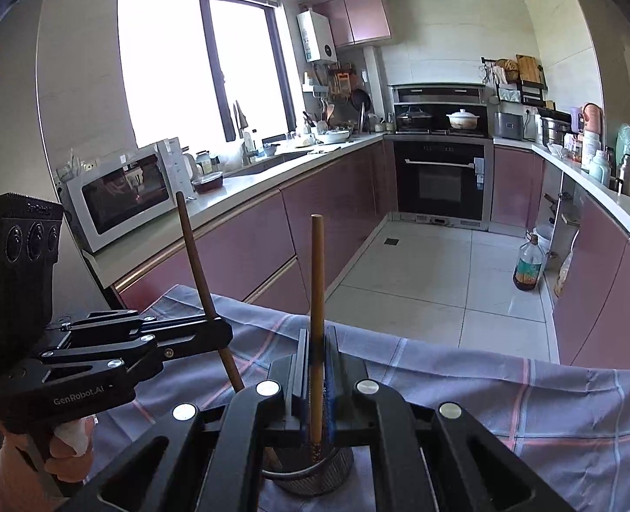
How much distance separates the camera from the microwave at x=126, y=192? 0.684 meters.
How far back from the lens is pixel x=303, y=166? 1.173 meters.
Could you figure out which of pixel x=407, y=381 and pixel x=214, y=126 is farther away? Pixel x=214, y=126.
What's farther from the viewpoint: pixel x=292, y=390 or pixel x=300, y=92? Pixel x=300, y=92.
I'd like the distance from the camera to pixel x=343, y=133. 1.804 meters.
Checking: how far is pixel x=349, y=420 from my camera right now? 0.061 meters.
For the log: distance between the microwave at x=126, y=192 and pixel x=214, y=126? 1.042 meters.
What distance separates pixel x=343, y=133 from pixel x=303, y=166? 0.836 meters.
